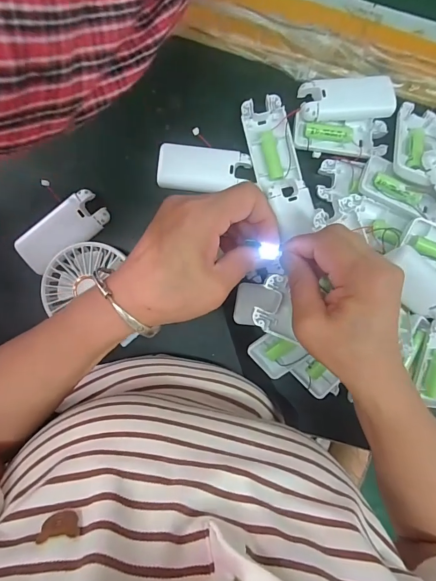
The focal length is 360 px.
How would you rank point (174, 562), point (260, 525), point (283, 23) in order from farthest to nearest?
point (283, 23), point (260, 525), point (174, 562)

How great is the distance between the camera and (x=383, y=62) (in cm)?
36.3

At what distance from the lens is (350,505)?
23.2 centimetres

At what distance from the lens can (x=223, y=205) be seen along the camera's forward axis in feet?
0.688

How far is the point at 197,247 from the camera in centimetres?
20.6

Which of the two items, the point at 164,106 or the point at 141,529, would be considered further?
the point at 164,106

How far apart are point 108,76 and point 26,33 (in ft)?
0.254

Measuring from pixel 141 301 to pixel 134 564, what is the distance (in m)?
0.124

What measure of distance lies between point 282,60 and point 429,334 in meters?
0.320

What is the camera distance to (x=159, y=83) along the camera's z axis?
0.356 m

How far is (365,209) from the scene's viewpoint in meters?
0.363

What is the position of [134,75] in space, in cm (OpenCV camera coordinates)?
(-4.8, -12.5, 19.8)

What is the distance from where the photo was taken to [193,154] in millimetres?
351

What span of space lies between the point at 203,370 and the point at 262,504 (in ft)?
0.463

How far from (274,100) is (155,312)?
27.0cm

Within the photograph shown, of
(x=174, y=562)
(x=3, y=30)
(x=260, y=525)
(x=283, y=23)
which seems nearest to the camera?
(x=3, y=30)

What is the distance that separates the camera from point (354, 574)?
195 mm

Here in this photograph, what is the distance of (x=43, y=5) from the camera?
0.119 meters

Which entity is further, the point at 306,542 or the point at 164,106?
the point at 164,106

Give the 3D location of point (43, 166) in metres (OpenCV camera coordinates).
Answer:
(-0.176, -0.125, 0.344)

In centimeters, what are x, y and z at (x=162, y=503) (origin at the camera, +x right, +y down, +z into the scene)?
(-2.9, 10.8, 18.8)

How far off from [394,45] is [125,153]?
28.8 centimetres
